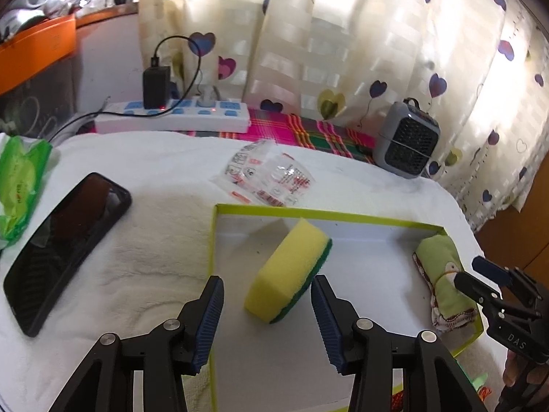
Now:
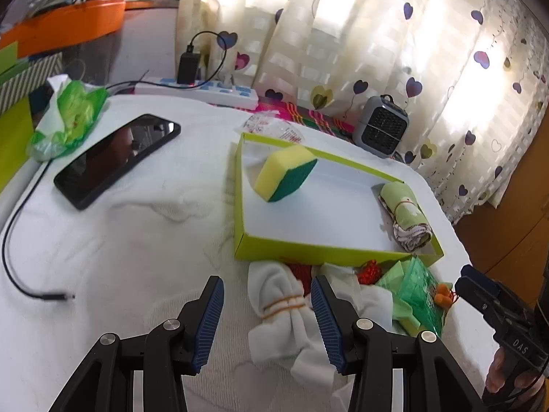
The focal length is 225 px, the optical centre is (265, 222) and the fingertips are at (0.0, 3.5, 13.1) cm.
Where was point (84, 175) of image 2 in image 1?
[31, 280]
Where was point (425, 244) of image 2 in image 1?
[467, 325]
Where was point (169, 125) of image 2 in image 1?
[113, 196]
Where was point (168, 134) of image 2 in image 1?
[117, 207]
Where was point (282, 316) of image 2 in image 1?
out of view
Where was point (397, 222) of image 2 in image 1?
[437, 301]
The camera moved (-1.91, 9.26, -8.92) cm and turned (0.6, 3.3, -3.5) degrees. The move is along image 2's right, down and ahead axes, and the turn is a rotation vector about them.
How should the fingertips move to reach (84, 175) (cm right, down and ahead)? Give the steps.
Same point in image 1: (31, 280)
Lens distortion: too large to triangulate
Depth ≈ 17.4 cm
Right of the camera ≈ -18.9 cm
Down from the camera ≈ -5.0 cm
From the fingertips = (right, down, depth) − fingertips = (-18.9, -5.0, 17.4) − (0.0, 3.5, 13.1) = (-18.9, -8.5, 4.3) cm
If I closed now, would that point be between the fingertips? no
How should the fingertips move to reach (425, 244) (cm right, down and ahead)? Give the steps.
Same point in image 1: (467, 325)
Lens distortion: too large to triangulate
Depth ≈ 24.3 cm
Right of the camera ≈ 21.3 cm
Down from the camera ≈ 2.9 cm
From the fingertips = (right, down, depth) − fingertips = (21.3, 2.9, 24.3) − (0.0, 3.5, 13.1) = (21.3, -0.6, 11.2) cm
If I closed now, would that point be between the fingertips? no
